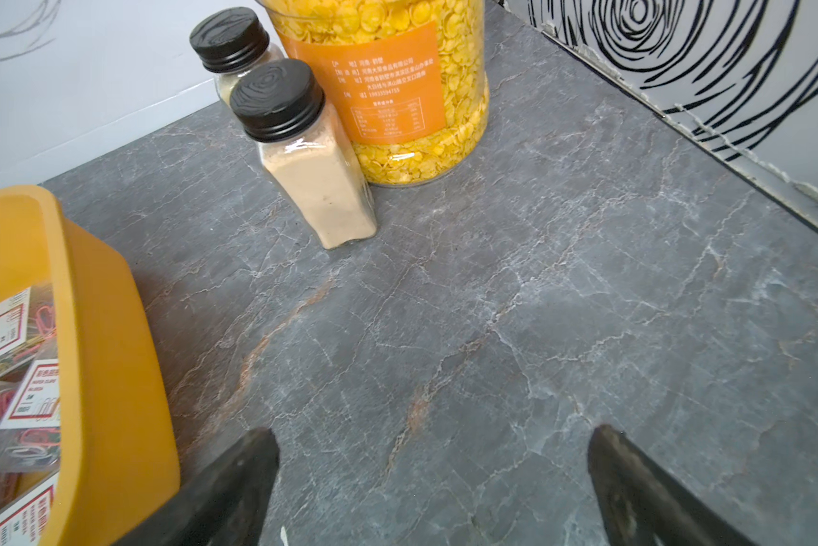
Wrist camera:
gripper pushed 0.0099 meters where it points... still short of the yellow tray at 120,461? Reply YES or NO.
YES

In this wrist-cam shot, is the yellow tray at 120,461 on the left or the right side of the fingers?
Left

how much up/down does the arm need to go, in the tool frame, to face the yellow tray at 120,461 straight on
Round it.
Down 0.05 meters

